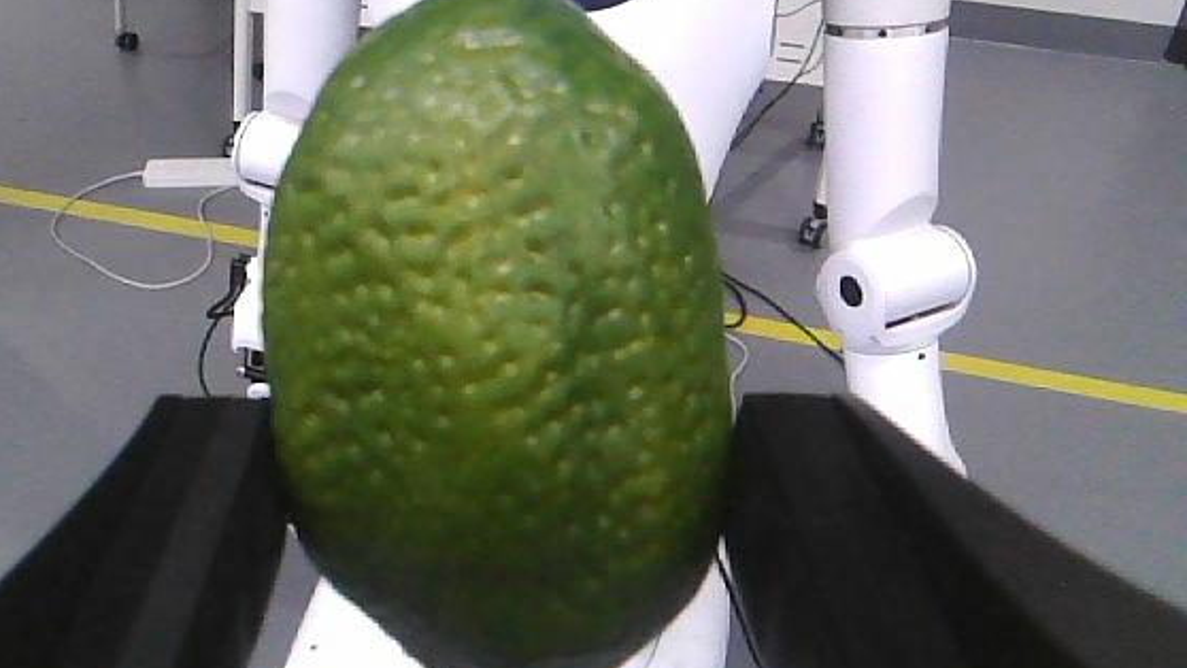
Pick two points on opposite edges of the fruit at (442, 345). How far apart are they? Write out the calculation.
Real size ≈ 5.1 cm
Edges: (269, 361), (720, 321)
Size in pixels = √((720 - 269)² + (361 - 321)²) = 453 px
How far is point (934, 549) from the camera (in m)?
0.088
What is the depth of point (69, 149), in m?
2.635
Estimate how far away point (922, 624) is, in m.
0.085
